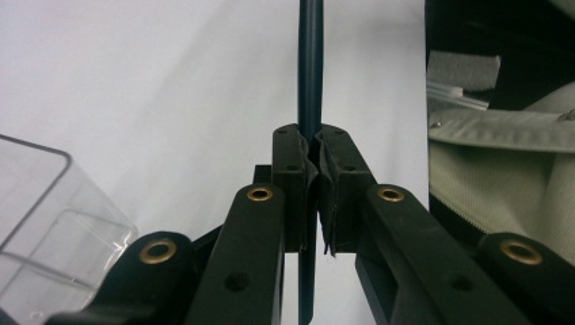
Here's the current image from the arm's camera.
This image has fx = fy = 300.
pixel (x=525, y=230) to the holder at pixel (x=46, y=224) depth separation: 10.7 centimeters.
depth to pixel (x=151, y=106): 25.9 centimeters.
camera depth of pixel (x=235, y=172): 22.8 centimeters.
real distance the holder at pixel (x=46, y=224) to pixel (x=525, y=230): 30.7 centimeters.
pixel (x=316, y=57)-to-pixel (x=402, y=113) depth gap: 19.1 centimeters.
camera range to pixel (x=551, y=25): 35.8 centimeters.
pixel (x=45, y=136) distance from viewpoint: 23.4 centimeters.
